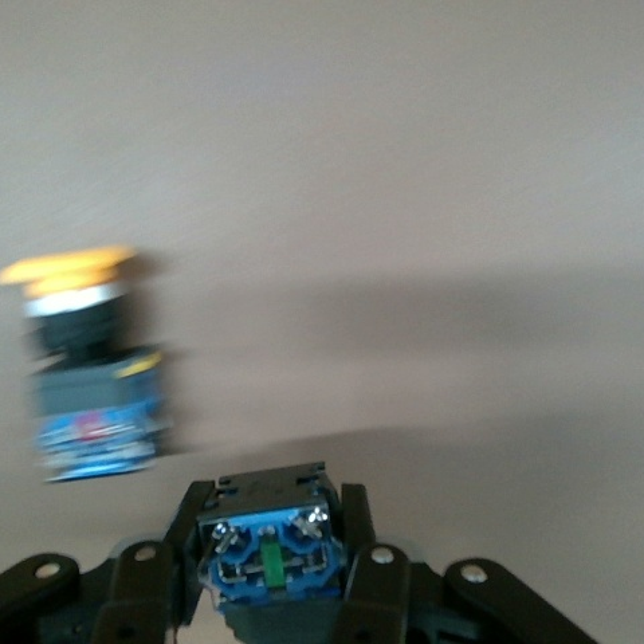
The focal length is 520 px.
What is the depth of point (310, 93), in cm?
19.0
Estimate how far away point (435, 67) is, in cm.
18.9
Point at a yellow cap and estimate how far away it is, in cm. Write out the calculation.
Pixel: (65, 271)
Opposite edges: (62, 253), (69, 290)
Size in the image = √((69 − 62)² + (290 − 253)²) = 38 px
Actual size ≈ 1.3 cm
Depth = focal length × actual size / size in the image = 520 × 1.3 / 38 = 17.8 cm
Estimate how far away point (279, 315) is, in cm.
20.0
